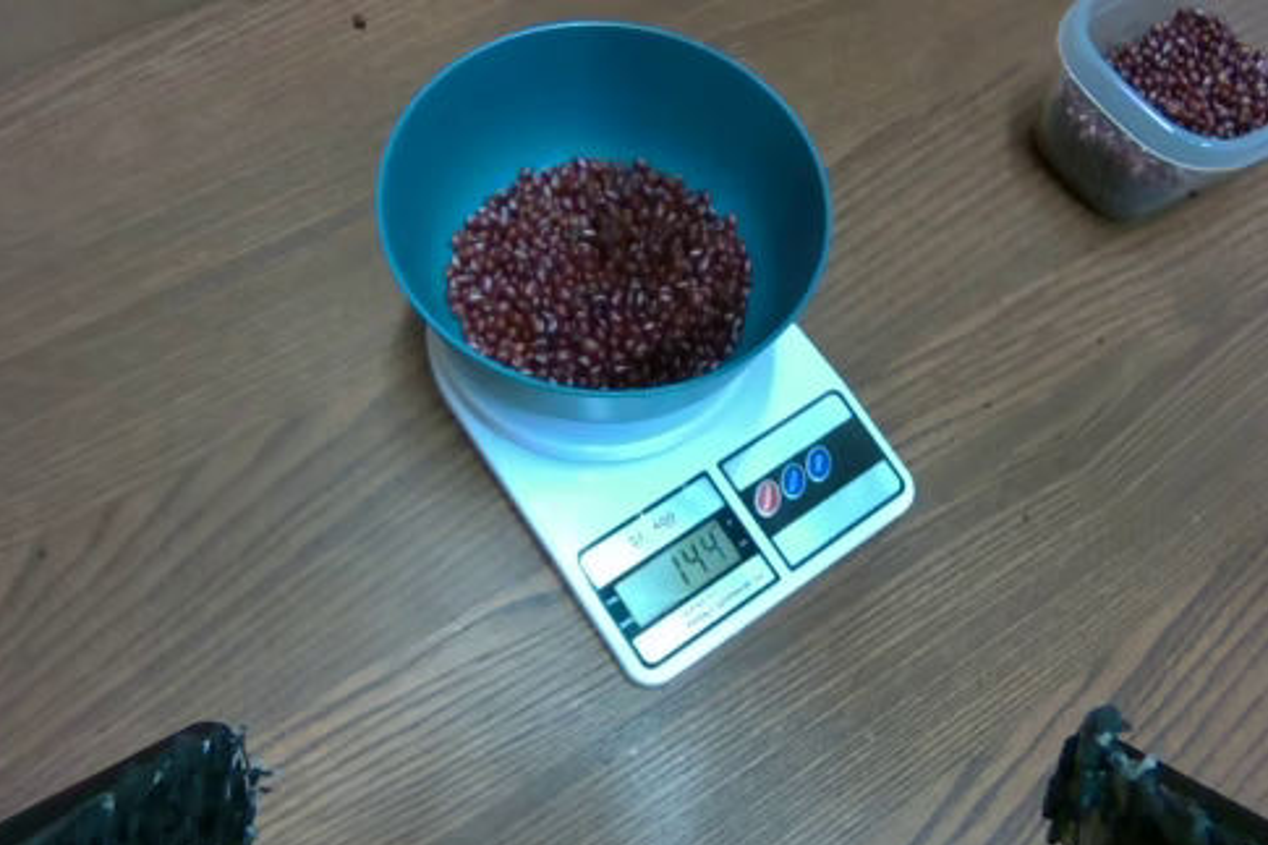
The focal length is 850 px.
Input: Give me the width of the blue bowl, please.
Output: about 0.161 meters
